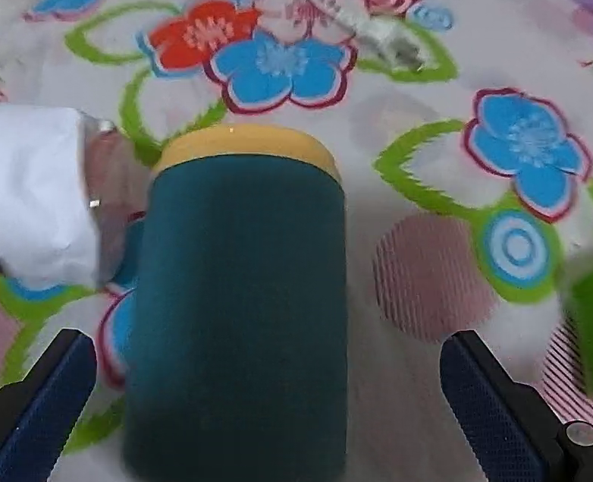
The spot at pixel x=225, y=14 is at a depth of 10.0 inches.
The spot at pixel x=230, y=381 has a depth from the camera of 4.4 inches.
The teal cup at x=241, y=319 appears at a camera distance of 4.6 inches.
